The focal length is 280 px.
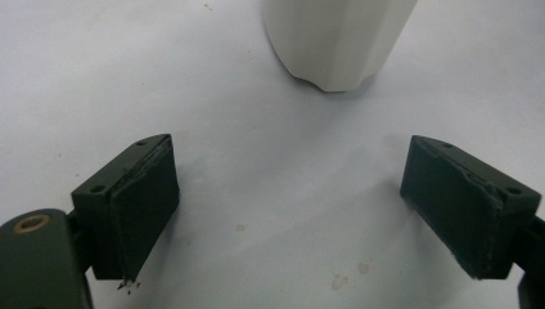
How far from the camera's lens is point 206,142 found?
0.11m

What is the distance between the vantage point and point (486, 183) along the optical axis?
61 mm

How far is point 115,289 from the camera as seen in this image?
87mm

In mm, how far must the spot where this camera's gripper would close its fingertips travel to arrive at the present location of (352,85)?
40

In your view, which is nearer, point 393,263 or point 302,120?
point 393,263

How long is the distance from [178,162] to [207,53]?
0.06 metres

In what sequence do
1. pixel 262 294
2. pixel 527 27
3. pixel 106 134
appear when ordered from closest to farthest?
pixel 262 294 → pixel 106 134 → pixel 527 27

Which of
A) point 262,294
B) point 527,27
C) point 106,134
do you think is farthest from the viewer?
point 527,27

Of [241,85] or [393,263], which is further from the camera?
[241,85]

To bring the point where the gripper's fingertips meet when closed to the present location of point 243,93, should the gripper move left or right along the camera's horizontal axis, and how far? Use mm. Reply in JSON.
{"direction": "left", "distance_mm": 22}

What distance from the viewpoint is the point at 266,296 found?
0.09m

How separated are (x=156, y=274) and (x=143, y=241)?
0.082 ft

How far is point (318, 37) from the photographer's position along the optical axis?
9.8 cm

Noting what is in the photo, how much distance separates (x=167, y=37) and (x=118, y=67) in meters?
0.03

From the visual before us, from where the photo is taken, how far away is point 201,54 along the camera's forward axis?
13.0cm

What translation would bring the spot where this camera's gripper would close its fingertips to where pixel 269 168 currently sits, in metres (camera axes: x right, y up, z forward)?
(-0.011, -0.003, -0.004)

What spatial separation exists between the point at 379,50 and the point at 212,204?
0.09 m

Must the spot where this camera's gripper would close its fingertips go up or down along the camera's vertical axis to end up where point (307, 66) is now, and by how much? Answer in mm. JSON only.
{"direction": "up", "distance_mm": 38}

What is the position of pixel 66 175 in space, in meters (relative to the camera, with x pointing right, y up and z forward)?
(-0.078, -0.008, 0.104)

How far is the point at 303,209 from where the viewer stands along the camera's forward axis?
0.331 feet

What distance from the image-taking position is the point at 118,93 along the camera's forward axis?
12.0cm

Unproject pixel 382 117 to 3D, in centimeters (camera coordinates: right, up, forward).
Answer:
(4.6, 1.6, 11.8)

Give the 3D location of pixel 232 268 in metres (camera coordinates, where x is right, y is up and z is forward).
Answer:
(-0.013, -0.038, 0.092)

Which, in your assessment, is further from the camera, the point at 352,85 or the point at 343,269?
the point at 352,85

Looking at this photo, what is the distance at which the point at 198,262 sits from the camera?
3.65 inches

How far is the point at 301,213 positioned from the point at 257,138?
0.112ft

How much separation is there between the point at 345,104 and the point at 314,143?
0.078ft
